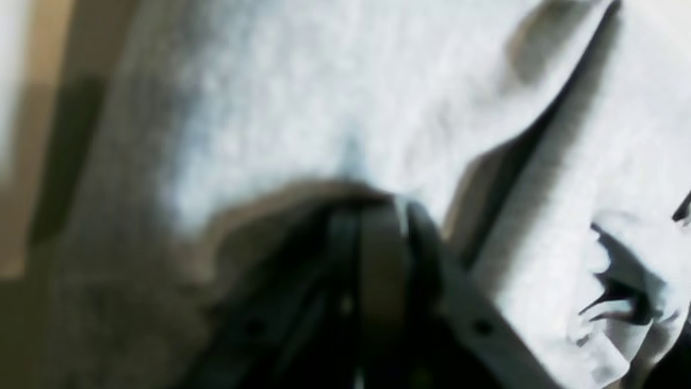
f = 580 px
Operator: Say which is nearer to the lens: point (463, 48) or point (141, 169).
Robot: point (141, 169)
Operator: How far do you reckon point (628, 152) is from point (232, 350)? Use centimeters. Round it.
Robot: 16
Operator: Please tell me the depth of point (628, 152) as seen from the camera. Use centimeters. Round it.
Robot: 19
Operator: distance from point (14, 114) to point (127, 296)? Use centimeters. Round it.
Robot: 3
